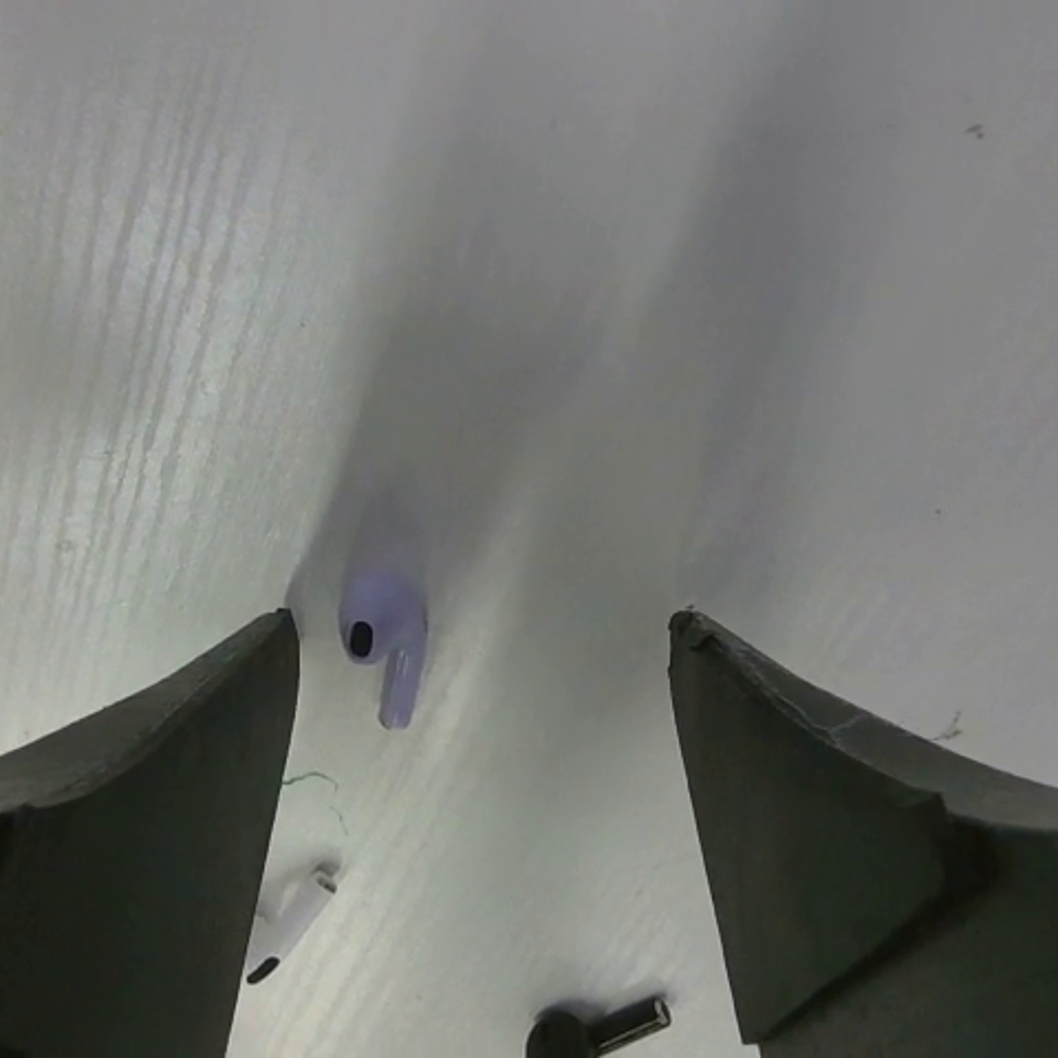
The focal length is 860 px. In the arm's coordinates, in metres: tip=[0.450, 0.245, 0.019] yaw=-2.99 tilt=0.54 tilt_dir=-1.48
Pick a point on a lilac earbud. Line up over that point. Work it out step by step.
Lilac earbud: pixel (380, 633)
Going straight down, the gripper lands at: (482, 619)
Error right in the image: about -0.019 m
Error up in the image: about -0.003 m
Image right, in the arm's axes = (cos(yaw), sin(yaw)) = (cos(-2.99), sin(-2.99)) = (-0.989, -0.151)
Image up, in the arm's axes = (-sin(yaw), cos(yaw)) = (0.151, -0.989)
Move = error right * image right + error up * image up = -0.019 * (-0.989, -0.151) + (-0.003) * (0.151, -0.989) = (0.018, 0.006) m
New position = tip + move = (0.450, 0.245) + (0.018, 0.006) = (0.468, 0.251) m
Distance to move = sqrt(0.018^2 + 0.006^2) = 0.019 m
Already lined up (within 0.02 m)? 0.019 < 0.02, so yes
